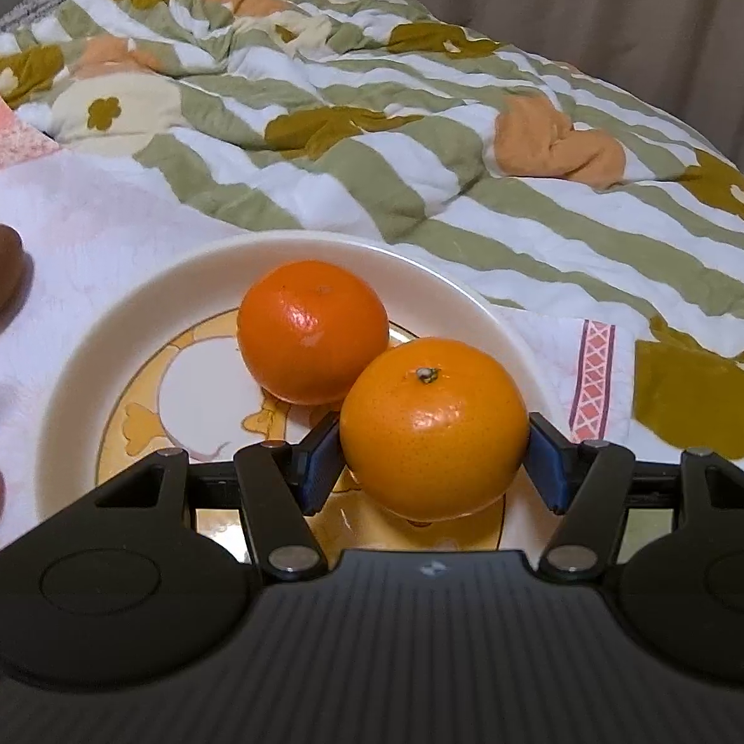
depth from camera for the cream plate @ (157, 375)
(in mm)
178
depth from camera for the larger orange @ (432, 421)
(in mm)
113
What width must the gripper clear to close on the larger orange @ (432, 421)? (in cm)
4.9
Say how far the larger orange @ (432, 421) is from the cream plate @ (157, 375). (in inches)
5.3
